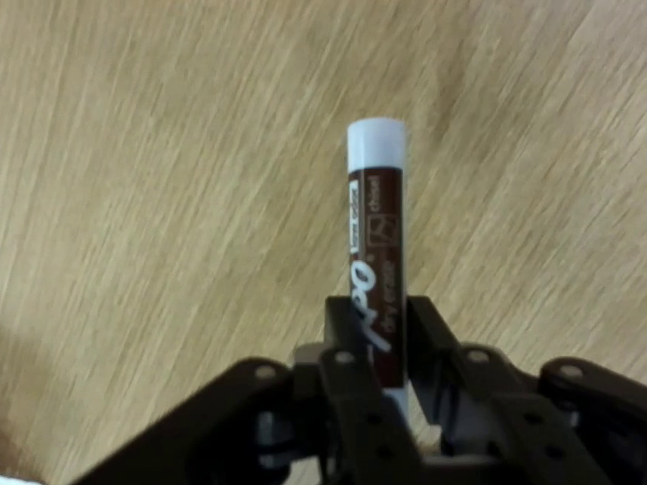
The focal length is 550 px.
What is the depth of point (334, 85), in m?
0.183
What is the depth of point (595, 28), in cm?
16.2
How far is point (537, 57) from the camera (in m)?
0.167
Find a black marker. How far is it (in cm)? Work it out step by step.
Location: (376, 226)
Endpoints: (350, 266), (403, 266)
Span in pixels = 403 - 350 = 53 px
True span ≈ 1.4 cm
Depth = focal length × true span / span in pixels = 550 × 1.4 / 53 = 14.5 cm
